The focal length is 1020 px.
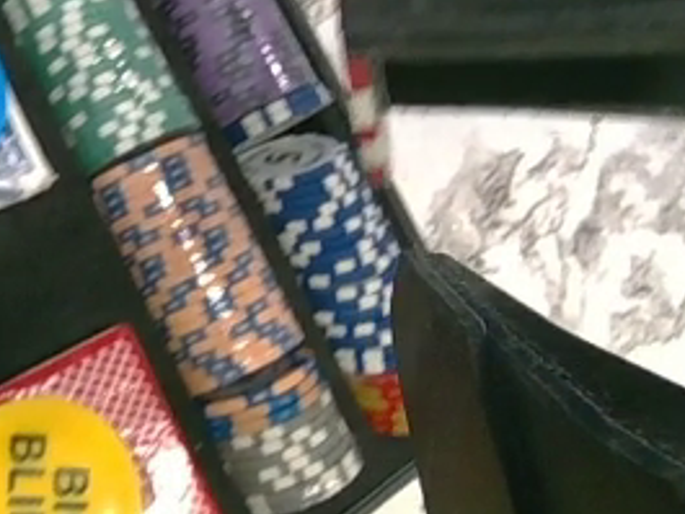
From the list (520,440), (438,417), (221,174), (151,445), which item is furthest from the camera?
(221,174)

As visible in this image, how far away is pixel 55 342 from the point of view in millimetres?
265

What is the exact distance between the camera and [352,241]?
321 mm

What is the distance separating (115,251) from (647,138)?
34.4 cm

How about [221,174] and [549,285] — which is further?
[549,285]

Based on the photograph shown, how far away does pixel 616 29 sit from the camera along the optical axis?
0.147 metres

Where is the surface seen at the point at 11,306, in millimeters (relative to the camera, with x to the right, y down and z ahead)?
(-87, 13, 259)

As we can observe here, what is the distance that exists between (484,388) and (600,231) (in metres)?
0.401

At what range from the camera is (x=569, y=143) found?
1.653 ft

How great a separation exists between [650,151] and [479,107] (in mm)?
366

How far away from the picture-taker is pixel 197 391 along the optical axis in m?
0.285

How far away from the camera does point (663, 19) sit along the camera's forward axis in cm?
14.3

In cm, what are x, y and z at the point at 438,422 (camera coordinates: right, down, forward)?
(1.1, 2.0, 13.1)

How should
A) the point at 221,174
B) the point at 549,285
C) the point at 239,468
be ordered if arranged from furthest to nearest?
1. the point at 549,285
2. the point at 221,174
3. the point at 239,468

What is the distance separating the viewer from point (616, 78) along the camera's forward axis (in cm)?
19.5

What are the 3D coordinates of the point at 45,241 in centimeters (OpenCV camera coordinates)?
(-8.1, -0.4, 26.9)

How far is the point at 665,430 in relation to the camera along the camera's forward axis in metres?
0.088

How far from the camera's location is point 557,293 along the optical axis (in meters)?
0.469

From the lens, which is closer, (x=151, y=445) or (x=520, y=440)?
(x=520, y=440)

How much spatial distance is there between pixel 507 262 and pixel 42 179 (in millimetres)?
243

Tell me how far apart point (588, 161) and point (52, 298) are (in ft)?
1.034

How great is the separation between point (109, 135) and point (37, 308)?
5.2cm

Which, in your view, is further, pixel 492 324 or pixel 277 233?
pixel 277 233
